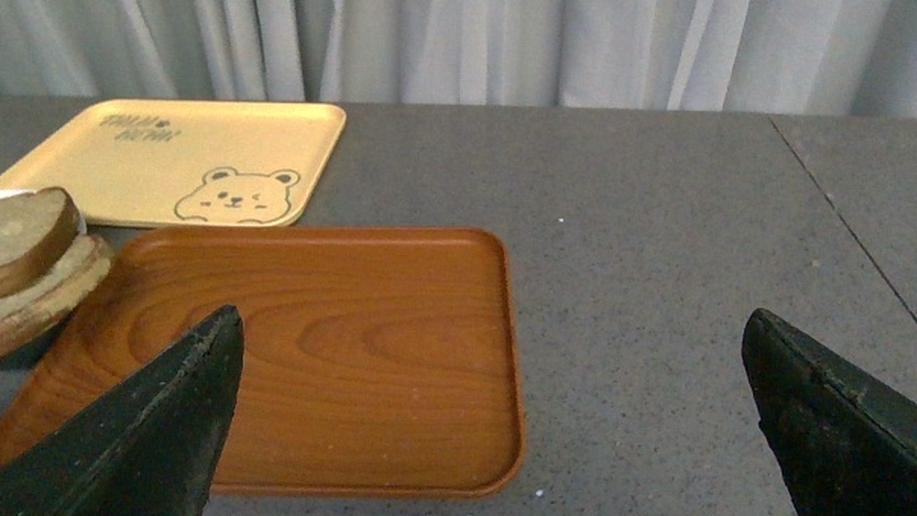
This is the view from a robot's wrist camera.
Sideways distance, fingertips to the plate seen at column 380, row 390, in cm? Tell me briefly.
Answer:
My estimate is 4.8 cm left.
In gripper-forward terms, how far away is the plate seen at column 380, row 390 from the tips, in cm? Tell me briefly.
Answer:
18.6 cm or so.
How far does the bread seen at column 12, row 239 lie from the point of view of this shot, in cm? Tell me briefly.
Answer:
The camera is 39.1 cm from the bread seen at column 12, row 239.
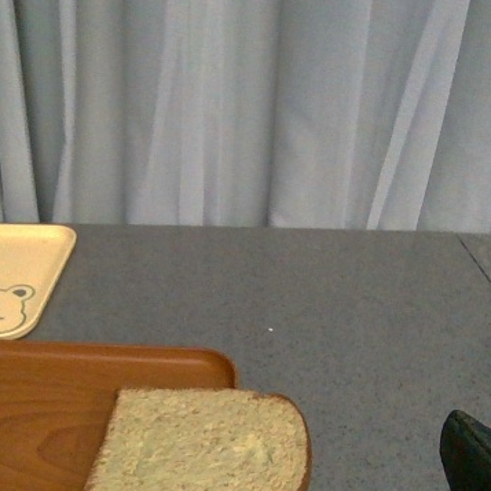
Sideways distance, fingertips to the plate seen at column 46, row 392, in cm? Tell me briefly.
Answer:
My estimate is 11.1 cm left.
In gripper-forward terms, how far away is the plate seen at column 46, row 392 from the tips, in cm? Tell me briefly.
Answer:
27.9 cm or so.
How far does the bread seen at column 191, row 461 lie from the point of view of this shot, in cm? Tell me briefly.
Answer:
The camera is 35.9 cm from the bread seen at column 191, row 461.
